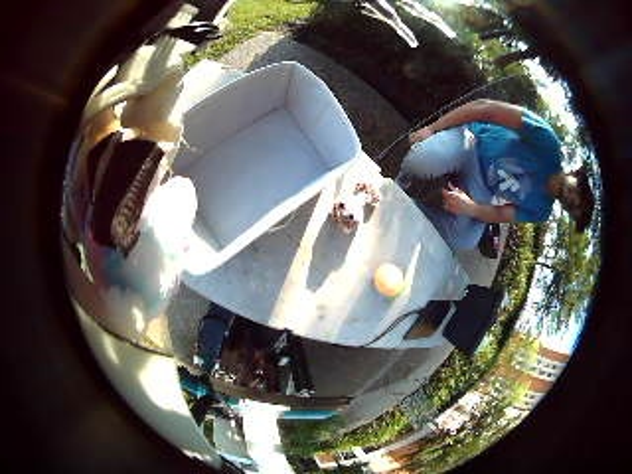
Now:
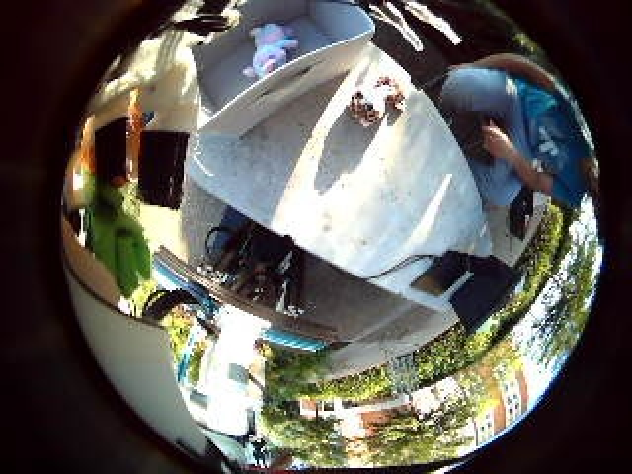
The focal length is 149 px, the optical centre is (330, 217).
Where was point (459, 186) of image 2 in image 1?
[429, 247]
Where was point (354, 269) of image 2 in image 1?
[351, 342]
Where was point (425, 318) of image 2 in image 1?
[425, 353]
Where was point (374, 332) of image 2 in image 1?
[376, 381]
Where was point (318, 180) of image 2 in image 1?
[310, 281]
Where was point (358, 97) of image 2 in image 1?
[340, 209]
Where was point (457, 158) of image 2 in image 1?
[424, 228]
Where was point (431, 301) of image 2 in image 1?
[426, 342]
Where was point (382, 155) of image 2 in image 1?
[362, 248]
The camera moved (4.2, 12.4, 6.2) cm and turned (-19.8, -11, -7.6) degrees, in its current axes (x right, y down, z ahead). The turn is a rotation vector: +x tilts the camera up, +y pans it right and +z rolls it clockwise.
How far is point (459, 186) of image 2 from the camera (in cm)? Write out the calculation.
Match in image 1: (429, 247)
Lens distortion: too large to triangulate
Depth ≈ 42.3 cm
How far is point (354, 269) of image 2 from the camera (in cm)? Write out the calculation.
Match in image 1: (351, 342)
Lens distortion: too large to triangulate
Depth ≈ 52.8 cm
